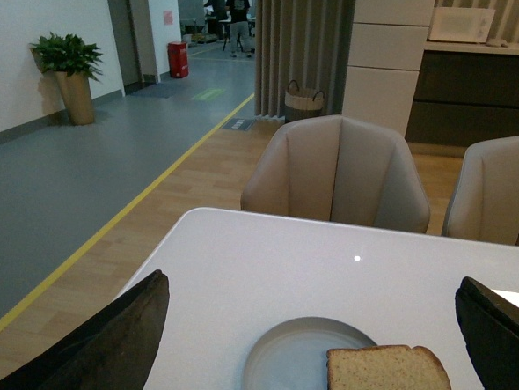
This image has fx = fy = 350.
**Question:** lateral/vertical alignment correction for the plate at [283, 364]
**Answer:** Left by 0.1 cm and down by 34.2 cm.

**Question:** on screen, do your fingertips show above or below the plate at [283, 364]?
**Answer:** Above.

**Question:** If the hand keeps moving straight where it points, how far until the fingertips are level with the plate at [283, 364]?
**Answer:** 22.6 cm.

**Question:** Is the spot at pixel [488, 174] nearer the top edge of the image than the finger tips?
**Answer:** Yes.

